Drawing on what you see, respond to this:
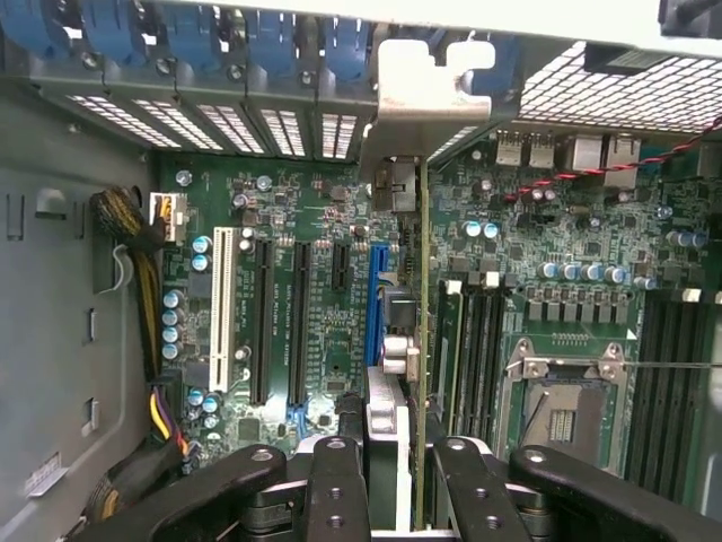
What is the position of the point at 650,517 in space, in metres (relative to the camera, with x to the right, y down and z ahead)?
(0.052, 0.043, 0.078)

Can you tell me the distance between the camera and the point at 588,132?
217 millimetres

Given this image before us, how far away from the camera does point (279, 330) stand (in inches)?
9.59

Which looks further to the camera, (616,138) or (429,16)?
(616,138)

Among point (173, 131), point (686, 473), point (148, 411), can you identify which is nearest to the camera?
point (173, 131)

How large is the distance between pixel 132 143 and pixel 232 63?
0.108 metres

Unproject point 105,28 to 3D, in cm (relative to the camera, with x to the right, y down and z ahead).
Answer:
(-6.5, -6.4, 11.3)

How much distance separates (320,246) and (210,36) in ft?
0.450

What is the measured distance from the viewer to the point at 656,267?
0.847 ft

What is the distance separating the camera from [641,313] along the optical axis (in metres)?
0.260

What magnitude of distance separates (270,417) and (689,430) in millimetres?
252

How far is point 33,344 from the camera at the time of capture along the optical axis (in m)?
0.145

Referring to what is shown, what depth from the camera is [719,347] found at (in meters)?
0.267

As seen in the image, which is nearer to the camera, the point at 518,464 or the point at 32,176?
the point at 518,464

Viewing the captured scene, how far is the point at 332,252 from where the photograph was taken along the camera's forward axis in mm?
243

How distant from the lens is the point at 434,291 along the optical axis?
9.80 inches

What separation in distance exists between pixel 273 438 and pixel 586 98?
0.225 metres

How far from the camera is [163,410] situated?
0.210m

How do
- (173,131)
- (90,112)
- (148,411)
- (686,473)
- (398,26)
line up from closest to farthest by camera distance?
(398,26)
(90,112)
(173,131)
(148,411)
(686,473)

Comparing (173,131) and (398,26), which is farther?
(173,131)

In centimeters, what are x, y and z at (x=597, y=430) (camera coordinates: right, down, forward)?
(14.2, 9.2, 26.3)
